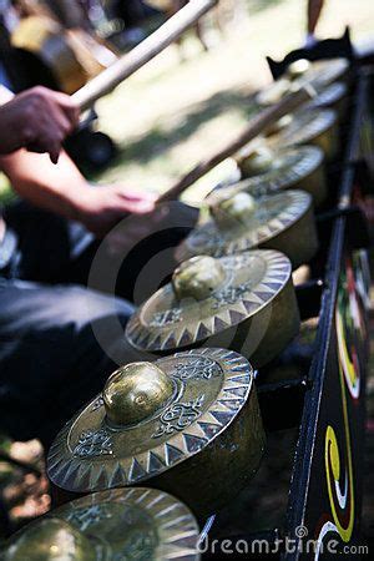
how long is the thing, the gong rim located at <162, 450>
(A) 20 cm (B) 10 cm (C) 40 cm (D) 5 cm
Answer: A
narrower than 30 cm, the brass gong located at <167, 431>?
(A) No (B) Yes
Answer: B
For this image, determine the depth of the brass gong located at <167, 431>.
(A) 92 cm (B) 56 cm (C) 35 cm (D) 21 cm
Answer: A
